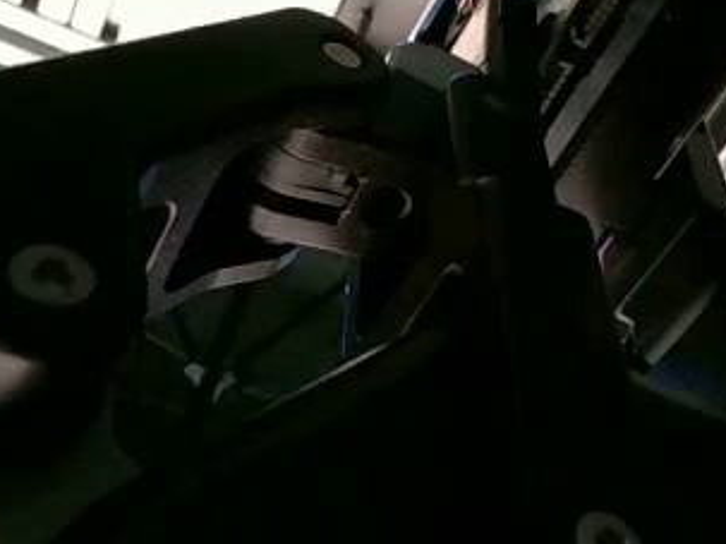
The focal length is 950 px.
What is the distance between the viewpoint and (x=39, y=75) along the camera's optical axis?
91 mm

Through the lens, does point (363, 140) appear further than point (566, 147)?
No

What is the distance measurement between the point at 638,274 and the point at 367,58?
0.049 metres

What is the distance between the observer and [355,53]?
0.112 metres

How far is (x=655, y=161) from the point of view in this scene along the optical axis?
5.05 inches

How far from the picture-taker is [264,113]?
0.099m

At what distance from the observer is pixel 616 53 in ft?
0.404

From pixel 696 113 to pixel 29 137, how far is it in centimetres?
8.4

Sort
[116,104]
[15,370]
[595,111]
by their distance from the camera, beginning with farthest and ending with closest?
[595,111], [116,104], [15,370]

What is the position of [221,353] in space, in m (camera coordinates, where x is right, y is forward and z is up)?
(-0.180, 1.311, -0.103)

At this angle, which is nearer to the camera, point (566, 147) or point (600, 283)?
point (600, 283)

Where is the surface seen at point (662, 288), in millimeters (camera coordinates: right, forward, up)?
(41, 126, -2)

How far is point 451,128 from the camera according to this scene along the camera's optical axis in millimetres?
112

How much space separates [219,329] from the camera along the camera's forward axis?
55.29 inches

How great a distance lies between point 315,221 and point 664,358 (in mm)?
49

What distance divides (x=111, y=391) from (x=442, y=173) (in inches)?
1.92

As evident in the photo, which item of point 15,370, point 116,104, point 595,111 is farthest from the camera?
point 595,111

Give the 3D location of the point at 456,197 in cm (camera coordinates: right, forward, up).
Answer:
(1.0, 10.1, 0.8)

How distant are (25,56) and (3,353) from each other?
1.552 feet

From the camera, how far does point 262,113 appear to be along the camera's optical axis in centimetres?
9.8

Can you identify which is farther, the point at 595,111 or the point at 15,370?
the point at 595,111

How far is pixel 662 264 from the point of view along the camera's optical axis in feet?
0.417

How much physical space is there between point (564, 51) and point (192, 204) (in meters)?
0.061
